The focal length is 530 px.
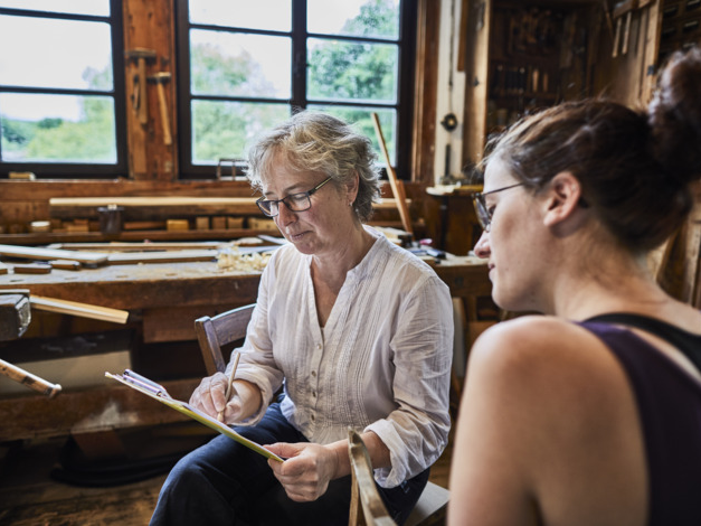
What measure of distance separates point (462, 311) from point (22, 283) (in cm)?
278

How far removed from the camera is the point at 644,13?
4.00 m

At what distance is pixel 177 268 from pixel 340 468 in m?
1.62

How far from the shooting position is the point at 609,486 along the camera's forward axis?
60cm

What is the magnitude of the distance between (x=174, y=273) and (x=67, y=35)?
2391mm

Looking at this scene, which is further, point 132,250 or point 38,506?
point 132,250

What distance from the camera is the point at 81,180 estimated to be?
3.66 metres

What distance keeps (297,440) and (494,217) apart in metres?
1.13

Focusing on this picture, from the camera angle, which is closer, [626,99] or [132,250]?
[132,250]

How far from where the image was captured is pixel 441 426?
1458mm

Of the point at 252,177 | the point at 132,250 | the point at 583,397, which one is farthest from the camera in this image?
the point at 132,250

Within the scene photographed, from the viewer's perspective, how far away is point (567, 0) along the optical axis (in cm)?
432

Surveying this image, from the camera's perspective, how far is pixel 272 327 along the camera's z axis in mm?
1794

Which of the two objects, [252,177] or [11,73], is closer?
[252,177]

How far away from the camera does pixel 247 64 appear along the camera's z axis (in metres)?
4.14

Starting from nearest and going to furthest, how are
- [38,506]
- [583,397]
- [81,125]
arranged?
[583,397], [38,506], [81,125]

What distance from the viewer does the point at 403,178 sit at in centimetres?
464

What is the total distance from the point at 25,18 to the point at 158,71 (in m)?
0.94

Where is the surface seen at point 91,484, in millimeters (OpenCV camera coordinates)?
(-1279, 1089, 2572)

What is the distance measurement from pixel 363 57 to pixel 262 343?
11.0 feet

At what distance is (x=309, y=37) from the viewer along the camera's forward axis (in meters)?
4.24

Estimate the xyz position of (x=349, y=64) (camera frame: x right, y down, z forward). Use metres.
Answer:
(-0.01, -1.66, 4.41)

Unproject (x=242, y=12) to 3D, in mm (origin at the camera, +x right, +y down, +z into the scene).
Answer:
(-839, -1932, 4060)
